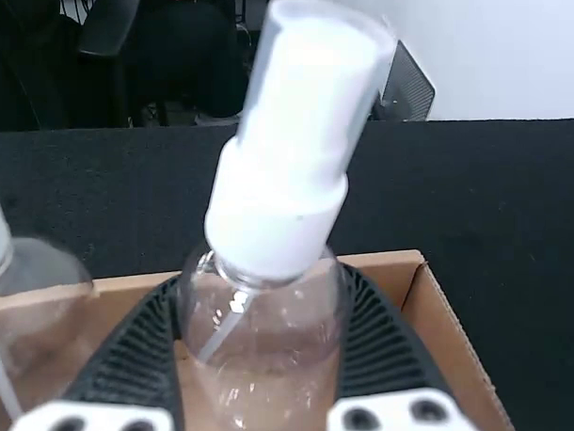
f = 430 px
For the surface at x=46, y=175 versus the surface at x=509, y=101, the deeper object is the surface at x=509, y=101.
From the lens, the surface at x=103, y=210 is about 216 millimetres away.
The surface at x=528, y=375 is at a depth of 177 millimetres.
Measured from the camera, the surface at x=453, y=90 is 834 millimetres away.
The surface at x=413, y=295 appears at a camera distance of 163 millimetres.
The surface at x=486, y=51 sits 725 millimetres from the camera.
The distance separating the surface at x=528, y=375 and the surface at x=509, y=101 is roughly 622 millimetres.
